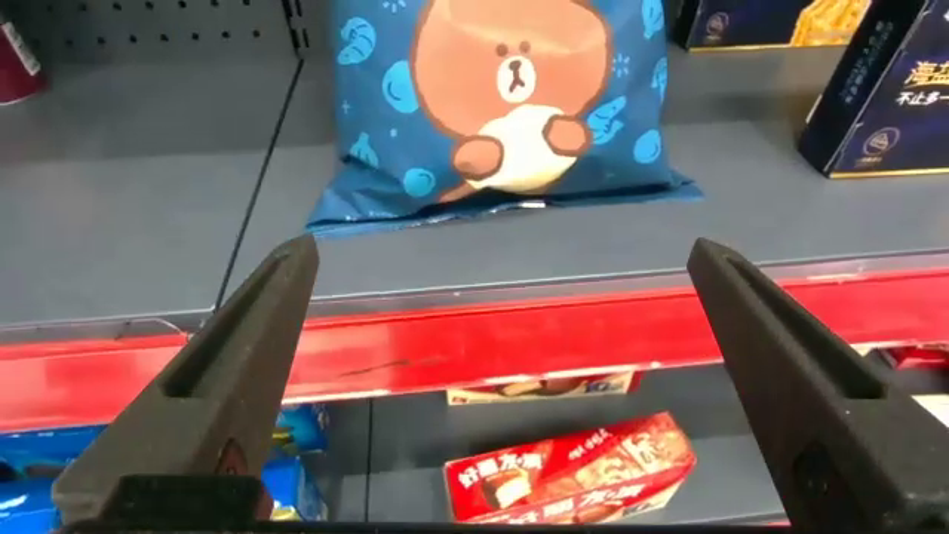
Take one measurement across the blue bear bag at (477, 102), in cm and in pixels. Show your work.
True size ~ 15.9 cm
Opposite edges: (337, 117), (666, 82)
Apparent size = sqrt((666 - 337)**2 + (117 - 82)**2) = 331 px
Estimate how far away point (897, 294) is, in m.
0.24
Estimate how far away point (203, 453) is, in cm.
6.6
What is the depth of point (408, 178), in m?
0.22
